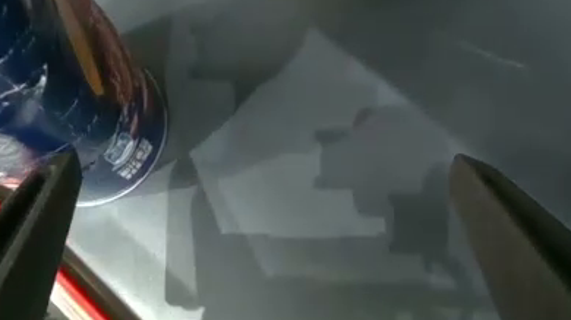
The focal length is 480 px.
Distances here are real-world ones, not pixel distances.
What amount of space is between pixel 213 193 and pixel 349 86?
81 millimetres

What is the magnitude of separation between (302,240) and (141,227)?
0.07 m

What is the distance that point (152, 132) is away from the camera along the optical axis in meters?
0.19

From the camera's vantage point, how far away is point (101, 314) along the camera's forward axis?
0.638ft

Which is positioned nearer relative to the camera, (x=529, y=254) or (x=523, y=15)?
(x=529, y=254)

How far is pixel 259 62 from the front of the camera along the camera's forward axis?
0.755ft

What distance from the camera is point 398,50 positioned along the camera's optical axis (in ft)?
0.78

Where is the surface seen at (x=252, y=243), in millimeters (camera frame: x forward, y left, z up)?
(208, 15, -36)

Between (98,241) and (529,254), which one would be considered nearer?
(529,254)

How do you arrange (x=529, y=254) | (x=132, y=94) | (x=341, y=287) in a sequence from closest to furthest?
1. (x=529, y=254)
2. (x=132, y=94)
3. (x=341, y=287)

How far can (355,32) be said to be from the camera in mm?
237

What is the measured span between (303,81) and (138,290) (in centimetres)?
12.1

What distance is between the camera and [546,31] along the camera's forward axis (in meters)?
0.24

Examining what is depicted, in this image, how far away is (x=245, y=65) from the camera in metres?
0.23

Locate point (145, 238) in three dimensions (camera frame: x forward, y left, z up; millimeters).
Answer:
(204, 62, -35)

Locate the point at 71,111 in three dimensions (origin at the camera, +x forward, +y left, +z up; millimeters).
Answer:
(122, 57, 13)

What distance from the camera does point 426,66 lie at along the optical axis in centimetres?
23.6

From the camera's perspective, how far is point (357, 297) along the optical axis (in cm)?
20.5

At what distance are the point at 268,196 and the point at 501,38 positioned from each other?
0.14 m

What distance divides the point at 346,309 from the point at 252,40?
13.1 cm

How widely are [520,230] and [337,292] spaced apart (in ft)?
0.38

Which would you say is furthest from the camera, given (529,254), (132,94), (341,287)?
(341,287)

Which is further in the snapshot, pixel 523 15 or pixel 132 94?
pixel 523 15
